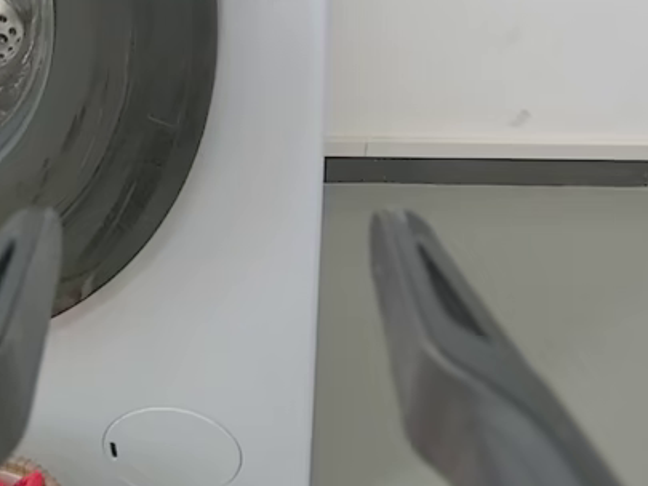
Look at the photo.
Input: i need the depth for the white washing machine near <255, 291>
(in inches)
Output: around 21.7 in
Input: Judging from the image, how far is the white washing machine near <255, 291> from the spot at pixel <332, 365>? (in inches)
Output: around 13.2 in
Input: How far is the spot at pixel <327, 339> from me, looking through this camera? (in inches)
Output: around 35.5 in
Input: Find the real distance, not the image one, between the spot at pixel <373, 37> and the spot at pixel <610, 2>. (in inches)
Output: around 11.7 in
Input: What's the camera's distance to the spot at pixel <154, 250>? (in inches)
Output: around 20.8 in
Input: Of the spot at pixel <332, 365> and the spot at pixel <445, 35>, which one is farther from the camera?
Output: the spot at pixel <445, 35>
